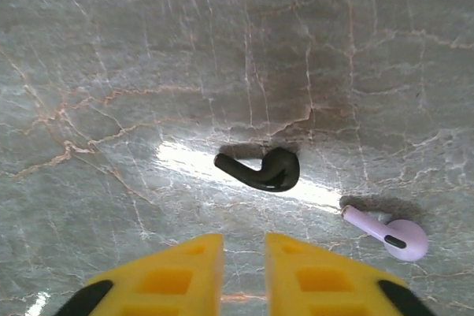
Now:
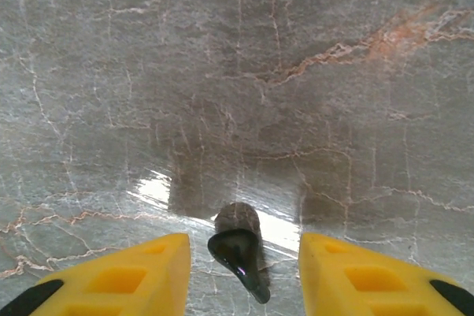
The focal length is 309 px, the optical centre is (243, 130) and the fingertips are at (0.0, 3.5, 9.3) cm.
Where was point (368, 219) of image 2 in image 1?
[373, 68]
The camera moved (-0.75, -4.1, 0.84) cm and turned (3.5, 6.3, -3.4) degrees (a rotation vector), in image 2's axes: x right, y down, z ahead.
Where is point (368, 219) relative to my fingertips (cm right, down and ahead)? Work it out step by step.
In image 1: (373, 68)
Lens distortion: small
With the camera's turn undone = (373, 68) rotated by (-3.5, -6.3, 3.4) degrees = (336, 96)
Parallax in y = 96 - 219 = -123 px
Pixels from centre = 96 - 130 = -34 px
Depth = (focal length * move down - pixels from centre * move ahead) / parallax = (309 * (-4.1) - (-34) * 0.84) / (-123) = (-1266.9 - (-28.56)) / (-123) = -1238.34 / (-123) = 10.1 cm
Right of the camera = (x - centre x) * depth / focal length = (368 - 243) * 10.1 / 309 = 4.1 cm
Down from the camera = (y - centre y) * depth / focal length = (219 - 130) * 10.1 / 309 = 2.9 cm
Offset = (right, down, depth) - fingertips = (4.1, 2.9, 10.1) - (0.0, 3.5, 9.3) = (4.1, -0.6, 0.8) cm
Would the fingertips close on that exact spot? maybe
